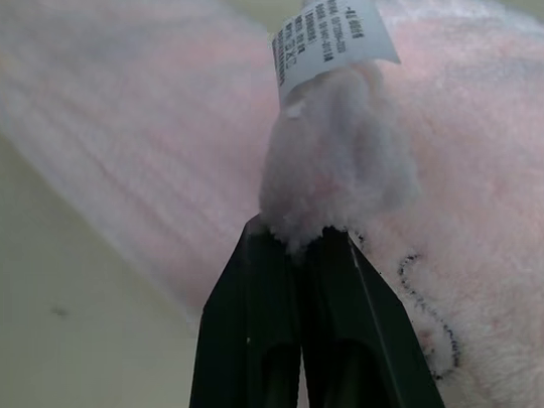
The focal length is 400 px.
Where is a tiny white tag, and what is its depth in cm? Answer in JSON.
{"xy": [338, 31], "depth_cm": 8.6}
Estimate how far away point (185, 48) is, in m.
0.198
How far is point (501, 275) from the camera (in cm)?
9.0
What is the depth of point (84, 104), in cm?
18.0
